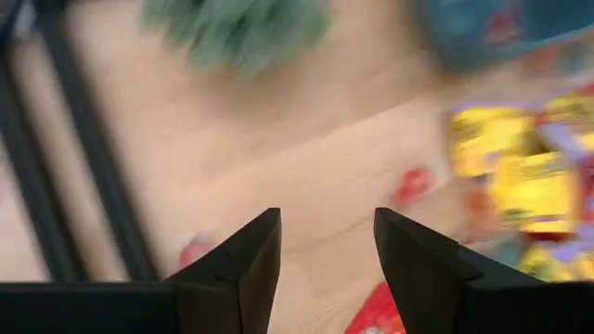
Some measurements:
Question: To get to the green plant at (243,33) in this view, which way must the candy at (520,176) slide, left or right? Format: JSON
Answer: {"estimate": "left"}

Question: Quick one: in the image, is the green plant at (243,33) down or up from the candy at (520,176)? Format: JSON
Answer: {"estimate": "up"}

